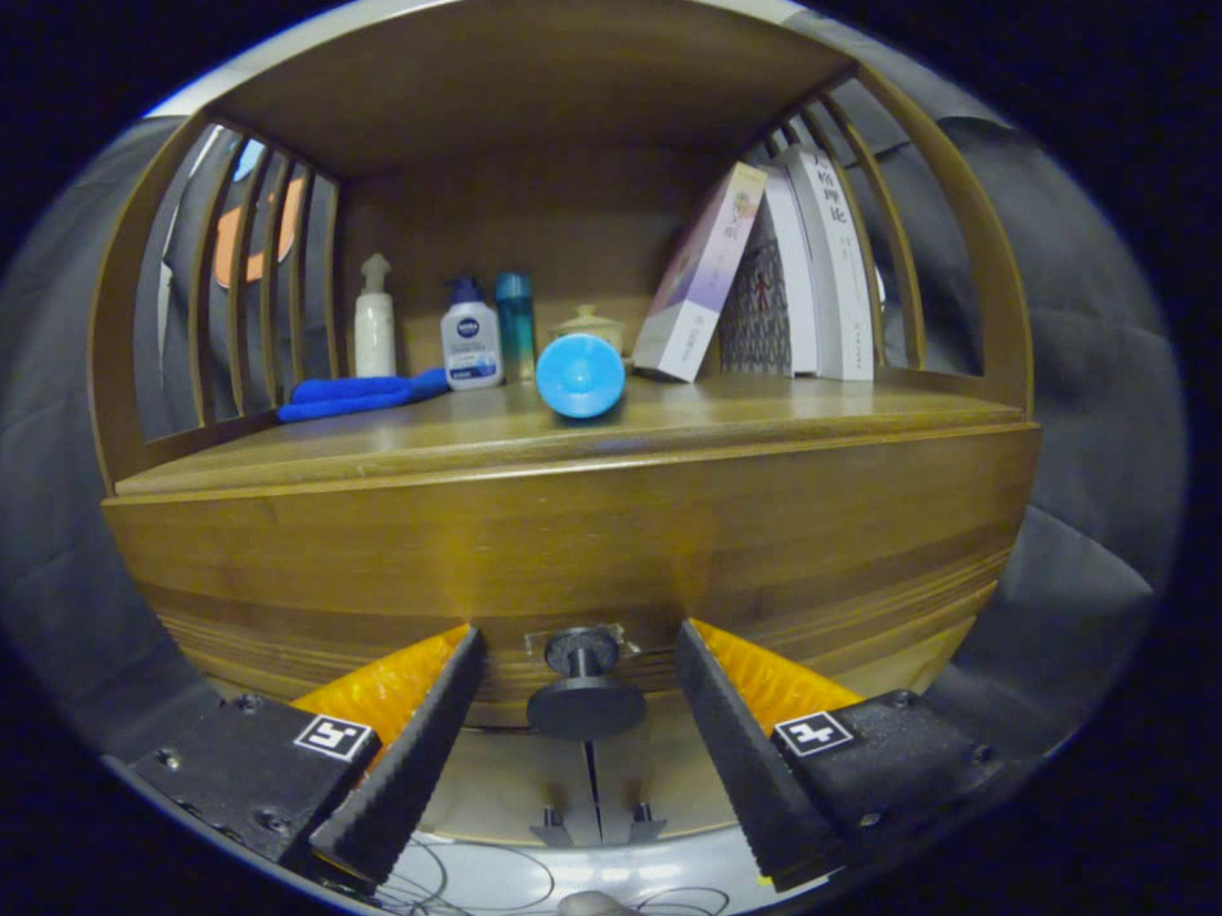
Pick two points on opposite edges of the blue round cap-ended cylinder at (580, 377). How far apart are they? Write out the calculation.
Actual size: about 3.3 cm
Opposite edges: (536, 377), (626, 377)
Apparent size = 626 - 536 = 90 px
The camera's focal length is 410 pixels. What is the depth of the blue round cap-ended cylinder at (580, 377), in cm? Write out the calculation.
Depth = focal length * actual size / apparent size = 410 * 3.3 / 90 = 15.0 cm
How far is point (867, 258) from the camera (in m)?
0.24
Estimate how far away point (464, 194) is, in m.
0.38
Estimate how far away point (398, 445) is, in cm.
13.2
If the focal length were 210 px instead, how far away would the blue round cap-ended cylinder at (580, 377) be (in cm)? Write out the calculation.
Depth = focal length * actual size / apparent size = 210 * 3.3 / 90 = 7.7 cm
